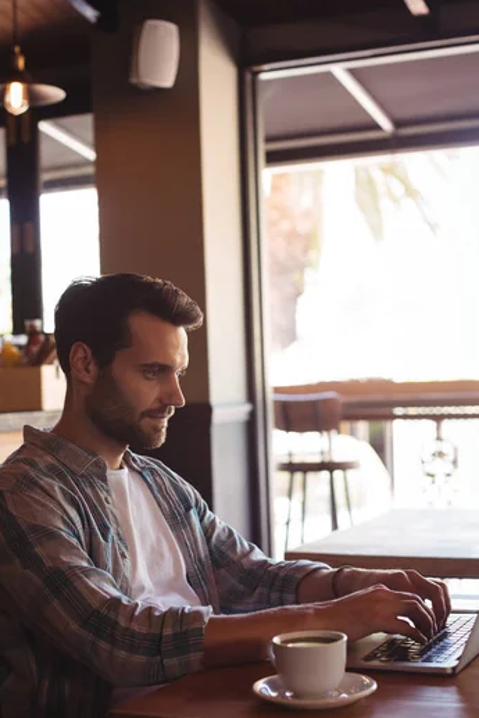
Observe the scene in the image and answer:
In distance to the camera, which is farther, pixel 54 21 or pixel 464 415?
pixel 464 415

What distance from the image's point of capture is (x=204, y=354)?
4.28 m

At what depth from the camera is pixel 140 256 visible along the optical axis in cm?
444

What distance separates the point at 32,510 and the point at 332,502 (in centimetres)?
468

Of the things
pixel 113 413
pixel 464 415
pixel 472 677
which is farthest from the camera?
pixel 464 415

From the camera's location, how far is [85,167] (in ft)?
15.9

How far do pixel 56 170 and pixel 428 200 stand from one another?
9.56m

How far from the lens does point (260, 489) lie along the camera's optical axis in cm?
465

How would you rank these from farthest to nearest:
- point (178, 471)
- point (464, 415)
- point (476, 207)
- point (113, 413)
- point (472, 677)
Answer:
point (476, 207), point (464, 415), point (178, 471), point (113, 413), point (472, 677)

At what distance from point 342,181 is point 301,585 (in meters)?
14.1

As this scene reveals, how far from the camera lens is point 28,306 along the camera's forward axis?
497cm

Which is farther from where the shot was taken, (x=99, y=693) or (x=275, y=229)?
(x=275, y=229)

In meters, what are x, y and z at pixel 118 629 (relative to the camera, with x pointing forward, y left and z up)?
(1.23, 0.14, -0.31)

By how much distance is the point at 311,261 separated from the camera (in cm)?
1603

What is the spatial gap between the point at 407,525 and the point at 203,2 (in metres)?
2.66

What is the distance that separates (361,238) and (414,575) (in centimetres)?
1376

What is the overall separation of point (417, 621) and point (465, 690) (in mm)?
204

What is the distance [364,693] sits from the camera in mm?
1040

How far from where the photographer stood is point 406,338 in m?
14.4

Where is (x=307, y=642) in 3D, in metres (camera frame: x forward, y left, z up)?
(1.09, -0.07, -0.29)

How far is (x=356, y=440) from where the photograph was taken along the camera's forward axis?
703 cm

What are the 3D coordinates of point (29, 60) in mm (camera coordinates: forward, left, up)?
(5074, 984, 1401)

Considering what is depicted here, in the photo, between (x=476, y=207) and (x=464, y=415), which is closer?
(x=464, y=415)
